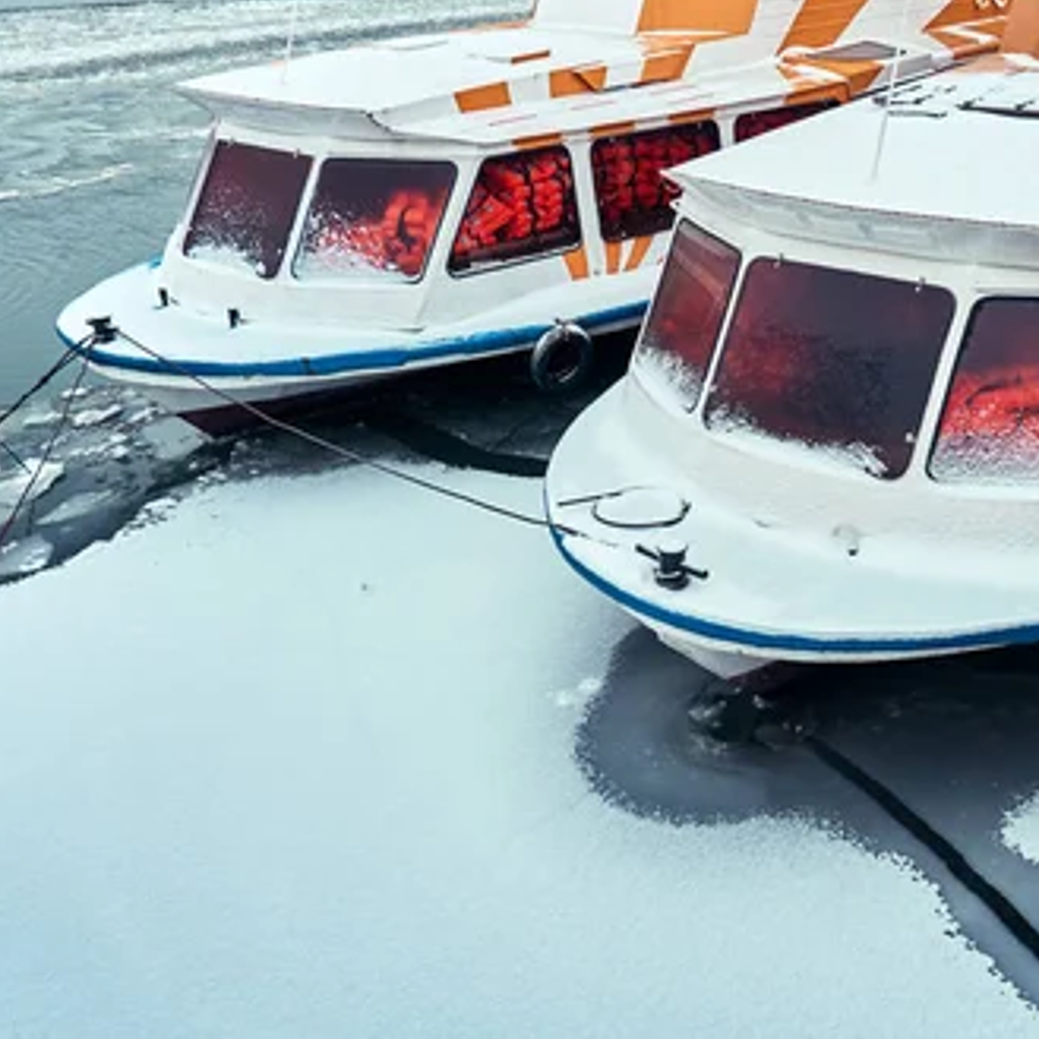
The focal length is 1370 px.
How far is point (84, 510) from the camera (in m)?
6.543
